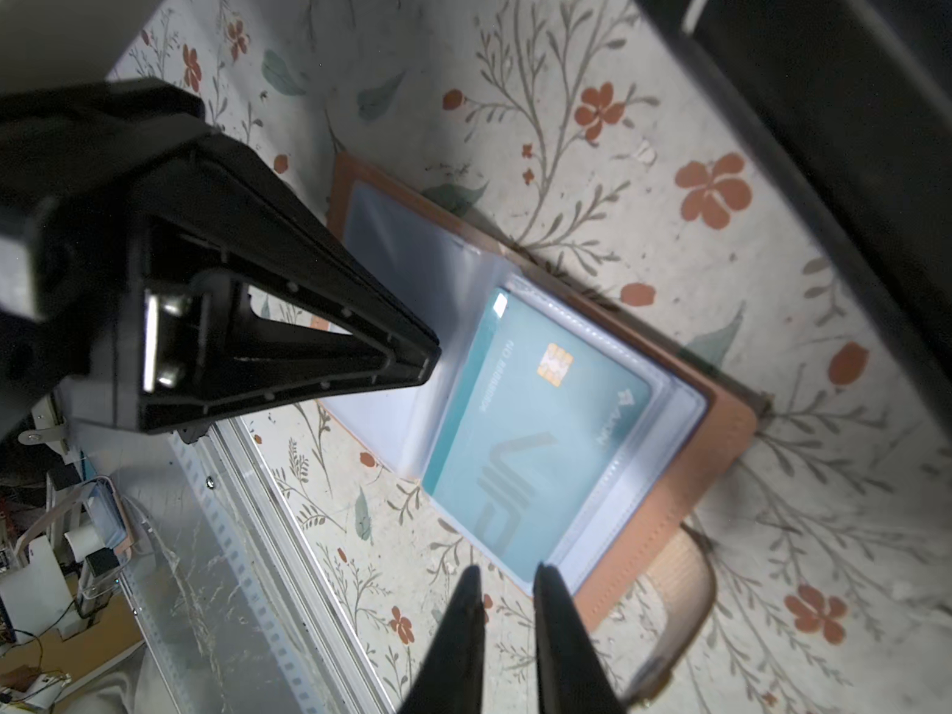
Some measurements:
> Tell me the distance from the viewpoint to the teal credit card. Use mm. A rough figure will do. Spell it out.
One hundred twenty-six millimetres.
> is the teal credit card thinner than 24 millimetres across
No.
